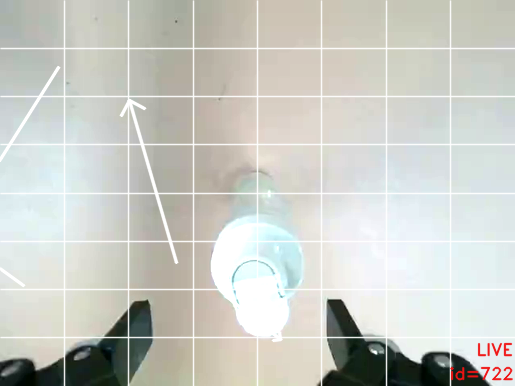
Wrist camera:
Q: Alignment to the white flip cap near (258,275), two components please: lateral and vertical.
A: right by 0.8 cm, up by 0.9 cm
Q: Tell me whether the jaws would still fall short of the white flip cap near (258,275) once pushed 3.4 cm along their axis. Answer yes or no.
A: no
